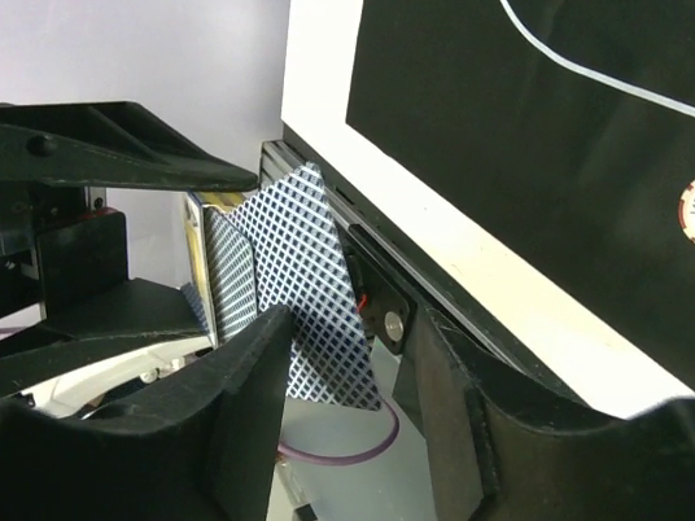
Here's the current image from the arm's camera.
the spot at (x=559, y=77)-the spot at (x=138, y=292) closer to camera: spot at (x=138, y=292)
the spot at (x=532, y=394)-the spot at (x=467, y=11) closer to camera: spot at (x=532, y=394)
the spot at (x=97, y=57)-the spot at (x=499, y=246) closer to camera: spot at (x=499, y=246)
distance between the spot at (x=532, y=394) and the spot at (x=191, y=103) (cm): 67
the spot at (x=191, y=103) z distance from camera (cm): 66
